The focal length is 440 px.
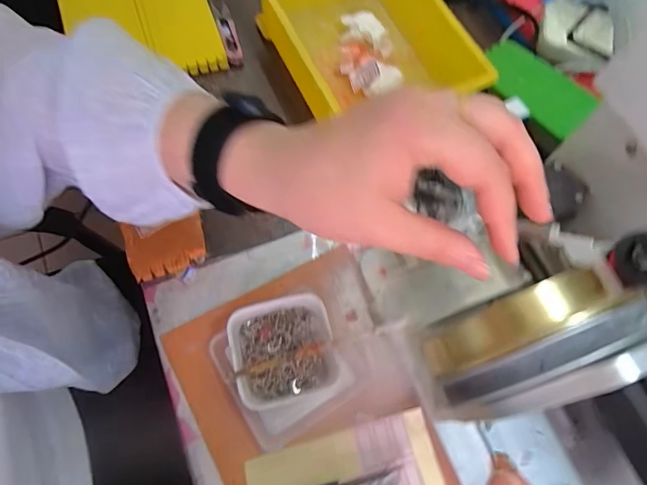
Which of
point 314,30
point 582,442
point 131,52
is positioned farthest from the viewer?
point 314,30

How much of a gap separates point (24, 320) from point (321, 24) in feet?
1.63

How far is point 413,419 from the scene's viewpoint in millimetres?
361

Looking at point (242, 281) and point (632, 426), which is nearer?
point (632, 426)

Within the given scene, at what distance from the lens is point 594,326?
0.20 m

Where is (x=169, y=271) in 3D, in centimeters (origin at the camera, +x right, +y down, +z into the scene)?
(-14.0, 2.6, 40.0)

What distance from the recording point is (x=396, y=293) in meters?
0.38

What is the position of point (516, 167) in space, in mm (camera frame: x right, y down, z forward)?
(91, -35, 204)

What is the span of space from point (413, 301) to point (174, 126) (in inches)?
9.66

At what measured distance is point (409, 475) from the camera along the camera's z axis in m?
0.34

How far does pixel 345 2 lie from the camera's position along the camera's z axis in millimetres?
570

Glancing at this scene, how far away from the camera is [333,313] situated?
15.94 inches

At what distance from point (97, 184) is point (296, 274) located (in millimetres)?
196

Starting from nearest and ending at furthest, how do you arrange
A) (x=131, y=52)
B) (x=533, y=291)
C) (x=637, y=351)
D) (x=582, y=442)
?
(x=637, y=351), (x=533, y=291), (x=131, y=52), (x=582, y=442)

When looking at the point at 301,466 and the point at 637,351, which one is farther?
the point at 301,466

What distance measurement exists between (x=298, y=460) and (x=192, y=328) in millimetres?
142

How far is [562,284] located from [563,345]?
3.7 centimetres

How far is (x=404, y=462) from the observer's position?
1.142 ft

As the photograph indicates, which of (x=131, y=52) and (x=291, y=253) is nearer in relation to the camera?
(x=131, y=52)

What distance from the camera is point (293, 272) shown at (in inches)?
16.13

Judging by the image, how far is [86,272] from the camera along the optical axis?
483 millimetres

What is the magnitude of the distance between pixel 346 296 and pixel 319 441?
0.13 meters

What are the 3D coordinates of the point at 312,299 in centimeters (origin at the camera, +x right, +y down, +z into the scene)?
(-0.9, 4.8, 36.6)
